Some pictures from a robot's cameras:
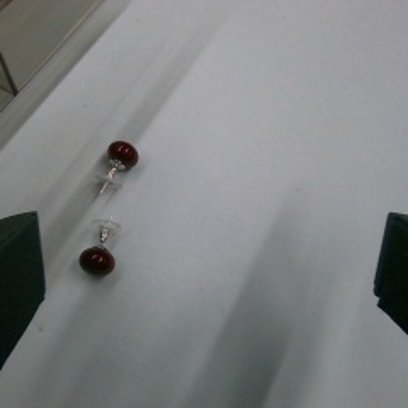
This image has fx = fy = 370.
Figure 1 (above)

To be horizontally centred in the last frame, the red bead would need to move right.
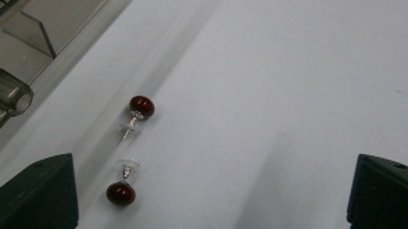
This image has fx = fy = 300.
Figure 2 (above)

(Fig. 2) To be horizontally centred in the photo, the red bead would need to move right.
